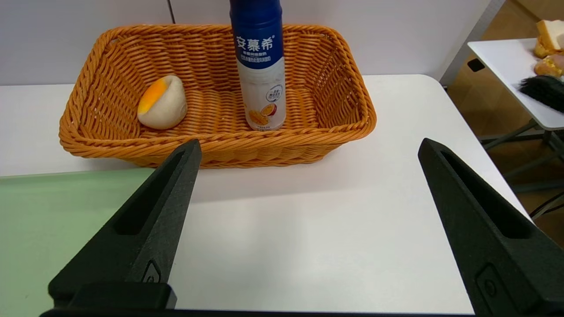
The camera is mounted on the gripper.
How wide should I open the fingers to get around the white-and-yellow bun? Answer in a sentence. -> The real-world width of the white-and-yellow bun is close to 5.7 cm.
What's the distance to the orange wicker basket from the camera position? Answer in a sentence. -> Looking through the camera, the orange wicker basket is about 36.7 cm away.
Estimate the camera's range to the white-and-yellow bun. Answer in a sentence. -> By my estimate, the white-and-yellow bun is 33.3 cm from the camera.
